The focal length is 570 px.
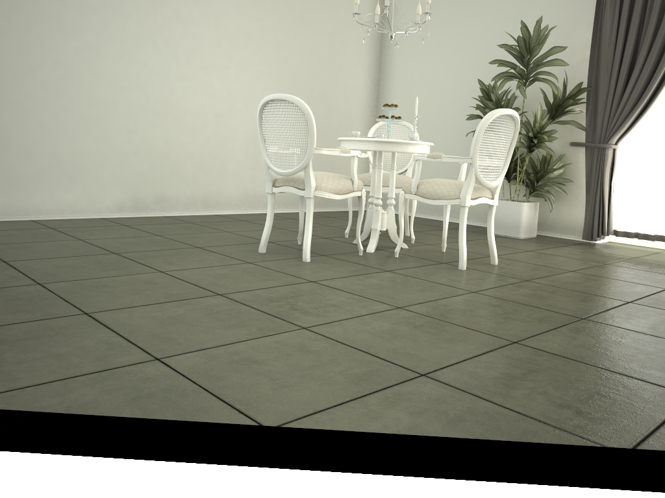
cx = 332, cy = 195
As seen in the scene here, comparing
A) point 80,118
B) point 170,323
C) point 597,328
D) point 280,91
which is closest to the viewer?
point 170,323

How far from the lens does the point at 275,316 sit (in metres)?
2.41

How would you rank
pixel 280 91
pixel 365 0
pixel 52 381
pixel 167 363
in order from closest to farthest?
1. pixel 52 381
2. pixel 167 363
3. pixel 280 91
4. pixel 365 0

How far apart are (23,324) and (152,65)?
12.6 ft

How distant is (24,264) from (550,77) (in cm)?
508

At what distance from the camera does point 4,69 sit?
15.2 ft

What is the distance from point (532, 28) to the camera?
239 inches

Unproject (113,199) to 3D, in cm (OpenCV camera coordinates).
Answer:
(-203, 4, 534)

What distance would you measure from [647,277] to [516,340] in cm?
208

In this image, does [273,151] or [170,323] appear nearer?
[170,323]

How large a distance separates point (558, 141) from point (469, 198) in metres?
2.61

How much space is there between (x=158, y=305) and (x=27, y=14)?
3.46 m

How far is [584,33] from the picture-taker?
5670mm

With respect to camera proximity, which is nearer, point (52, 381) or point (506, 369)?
point (52, 381)

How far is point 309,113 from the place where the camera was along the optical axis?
354 centimetres

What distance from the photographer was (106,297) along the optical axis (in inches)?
99.7

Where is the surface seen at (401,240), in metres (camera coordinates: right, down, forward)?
(0.48, 0.32, 4.02)

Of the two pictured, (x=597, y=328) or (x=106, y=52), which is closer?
(x=597, y=328)

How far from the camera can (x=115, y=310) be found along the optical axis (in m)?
2.34

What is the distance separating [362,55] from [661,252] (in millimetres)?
4128

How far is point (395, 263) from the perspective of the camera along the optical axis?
380 centimetres

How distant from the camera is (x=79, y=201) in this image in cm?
512

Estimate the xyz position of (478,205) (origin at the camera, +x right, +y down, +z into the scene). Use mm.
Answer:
(1664, 126, 6545)
